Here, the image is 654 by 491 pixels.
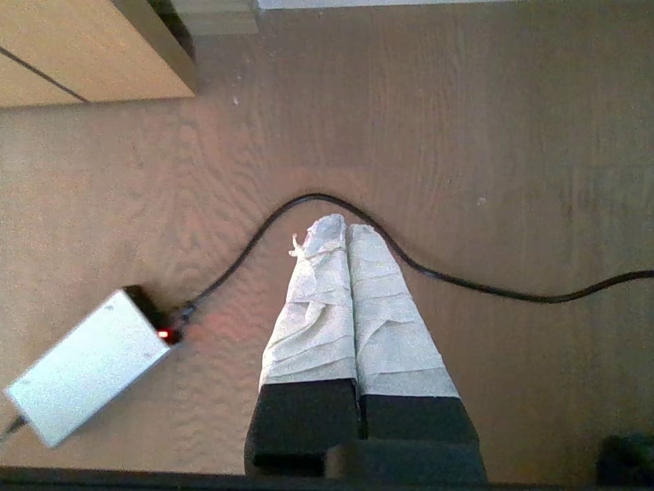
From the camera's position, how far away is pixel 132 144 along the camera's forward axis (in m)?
0.607

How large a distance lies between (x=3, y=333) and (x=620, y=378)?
0.844 metres

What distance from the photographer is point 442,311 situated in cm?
58.8

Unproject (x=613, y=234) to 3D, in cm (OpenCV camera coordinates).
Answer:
(37.0, -1.3, 59.2)

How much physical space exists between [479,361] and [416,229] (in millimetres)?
190

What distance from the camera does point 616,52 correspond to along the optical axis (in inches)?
23.70

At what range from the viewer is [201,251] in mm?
600

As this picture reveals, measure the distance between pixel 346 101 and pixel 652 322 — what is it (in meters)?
0.490

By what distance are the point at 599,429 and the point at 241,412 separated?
0.468 metres

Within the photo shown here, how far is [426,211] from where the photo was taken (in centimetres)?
59.4

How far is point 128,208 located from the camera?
604 mm

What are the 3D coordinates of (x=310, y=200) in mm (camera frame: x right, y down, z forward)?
(-24, -60, 600)

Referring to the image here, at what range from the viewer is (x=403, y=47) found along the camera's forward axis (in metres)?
0.605

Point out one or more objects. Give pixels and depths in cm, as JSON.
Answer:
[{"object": "wood floor", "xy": [476, 136], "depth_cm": 59.9}]

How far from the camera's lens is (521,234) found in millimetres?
593
